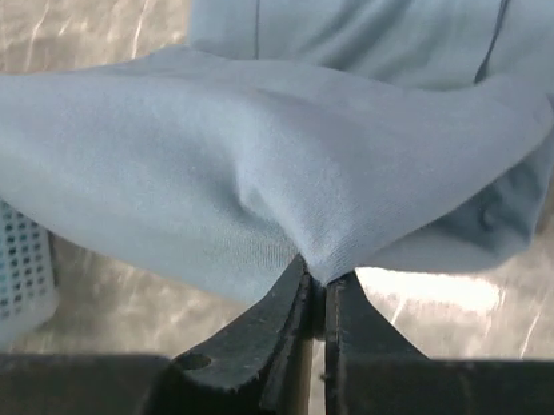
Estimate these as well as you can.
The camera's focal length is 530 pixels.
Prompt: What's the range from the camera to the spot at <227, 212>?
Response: around 6.6in

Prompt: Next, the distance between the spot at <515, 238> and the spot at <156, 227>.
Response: around 7.7in

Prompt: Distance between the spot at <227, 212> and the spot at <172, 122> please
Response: around 1.8in

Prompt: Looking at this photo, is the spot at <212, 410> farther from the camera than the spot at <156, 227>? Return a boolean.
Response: false

